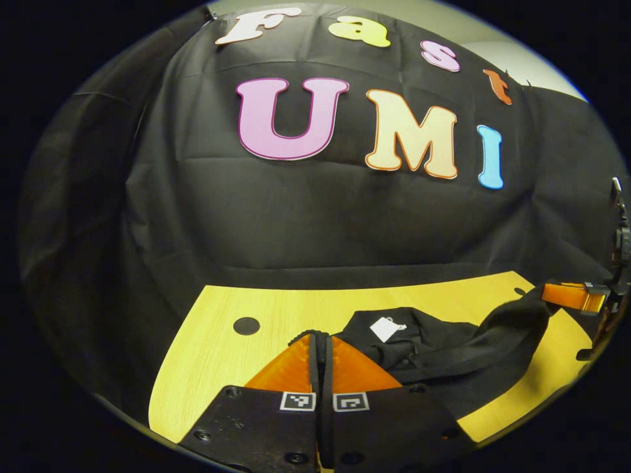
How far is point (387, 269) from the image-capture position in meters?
0.68

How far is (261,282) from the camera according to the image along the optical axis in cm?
64.0

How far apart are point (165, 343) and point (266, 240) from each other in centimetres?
59.8

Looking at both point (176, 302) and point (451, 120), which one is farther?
point (176, 302)

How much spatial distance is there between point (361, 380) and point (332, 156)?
0.54 metres

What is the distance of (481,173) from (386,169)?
0.39 m

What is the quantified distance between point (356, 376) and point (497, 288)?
0.68 m

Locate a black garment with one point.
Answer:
(456, 358)

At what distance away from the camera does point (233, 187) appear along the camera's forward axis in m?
0.53

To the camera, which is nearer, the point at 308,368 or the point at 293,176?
the point at 308,368

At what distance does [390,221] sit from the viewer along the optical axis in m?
0.60

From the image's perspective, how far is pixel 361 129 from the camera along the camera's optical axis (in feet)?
1.59

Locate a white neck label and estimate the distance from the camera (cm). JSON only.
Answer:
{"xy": [388, 329], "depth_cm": 34.2}

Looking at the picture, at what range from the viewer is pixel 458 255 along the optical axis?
2.160ft

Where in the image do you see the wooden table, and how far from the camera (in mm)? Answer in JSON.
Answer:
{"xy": [213, 348], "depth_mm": 274}

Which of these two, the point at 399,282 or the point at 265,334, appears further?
the point at 399,282

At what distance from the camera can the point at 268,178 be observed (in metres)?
0.53

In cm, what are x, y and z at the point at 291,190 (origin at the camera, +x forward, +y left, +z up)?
(54.4, 6.5, 14.1)

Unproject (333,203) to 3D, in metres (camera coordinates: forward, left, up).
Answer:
(0.566, -0.049, 0.102)

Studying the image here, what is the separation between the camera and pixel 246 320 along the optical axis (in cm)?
35.9
